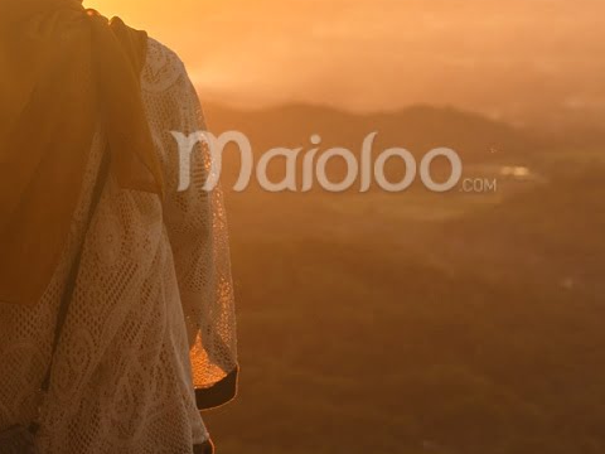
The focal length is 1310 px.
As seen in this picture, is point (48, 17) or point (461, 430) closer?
point (48, 17)

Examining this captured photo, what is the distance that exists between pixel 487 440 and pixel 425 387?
620cm

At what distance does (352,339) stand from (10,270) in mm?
65036

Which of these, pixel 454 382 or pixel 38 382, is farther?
pixel 454 382

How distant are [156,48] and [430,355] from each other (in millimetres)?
65843

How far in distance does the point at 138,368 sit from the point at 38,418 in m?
0.19

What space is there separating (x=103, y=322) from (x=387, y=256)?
75.9m

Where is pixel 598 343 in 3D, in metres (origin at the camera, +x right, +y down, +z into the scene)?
(16.34, 6.43, 72.61)

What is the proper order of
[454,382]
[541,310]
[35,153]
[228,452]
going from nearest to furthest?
[35,153], [228,452], [454,382], [541,310]

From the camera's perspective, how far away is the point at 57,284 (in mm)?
2234

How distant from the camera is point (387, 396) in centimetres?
6104

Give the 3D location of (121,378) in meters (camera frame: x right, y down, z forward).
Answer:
(-0.31, 0.26, 2.26)

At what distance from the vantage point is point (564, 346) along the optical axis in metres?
71.5

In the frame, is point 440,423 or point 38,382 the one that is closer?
point 38,382

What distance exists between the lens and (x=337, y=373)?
63620mm

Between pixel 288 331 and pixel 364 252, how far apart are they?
1262 cm

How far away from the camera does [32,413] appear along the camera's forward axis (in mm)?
2290

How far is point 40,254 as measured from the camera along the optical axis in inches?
84.6

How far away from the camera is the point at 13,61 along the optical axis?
2149 millimetres

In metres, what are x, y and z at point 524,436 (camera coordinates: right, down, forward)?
(9.87, 9.29, 58.50)

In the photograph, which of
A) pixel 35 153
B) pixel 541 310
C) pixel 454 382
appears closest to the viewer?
pixel 35 153

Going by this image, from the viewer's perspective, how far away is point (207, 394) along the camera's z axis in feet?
8.62

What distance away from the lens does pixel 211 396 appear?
2620 millimetres
